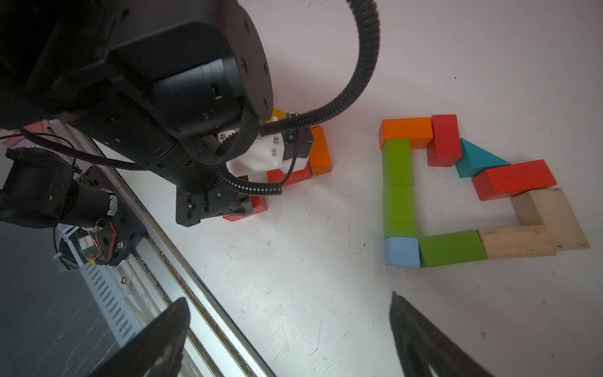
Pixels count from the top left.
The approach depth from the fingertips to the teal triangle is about 19cm.
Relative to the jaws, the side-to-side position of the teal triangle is 22cm right.
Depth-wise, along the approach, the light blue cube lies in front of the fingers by 13cm.
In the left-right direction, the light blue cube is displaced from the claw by 13cm right.
